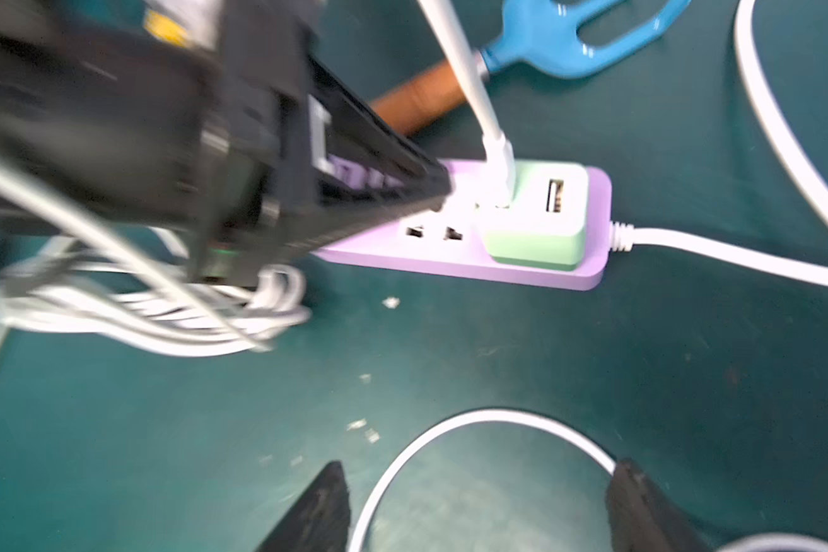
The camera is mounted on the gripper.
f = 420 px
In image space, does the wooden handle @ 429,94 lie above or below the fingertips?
In the shot, the wooden handle @ 429,94 is above the fingertips.

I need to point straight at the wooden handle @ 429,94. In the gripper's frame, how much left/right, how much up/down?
The alignment correction needed for the wooden handle @ 429,94 in gripper coordinates is 25 millimetres to the left and 53 millimetres up.

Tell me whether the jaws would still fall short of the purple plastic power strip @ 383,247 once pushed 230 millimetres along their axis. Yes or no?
No.

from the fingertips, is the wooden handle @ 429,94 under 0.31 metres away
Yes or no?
Yes.

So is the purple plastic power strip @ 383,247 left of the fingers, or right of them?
For the purple plastic power strip @ 383,247, it's left.

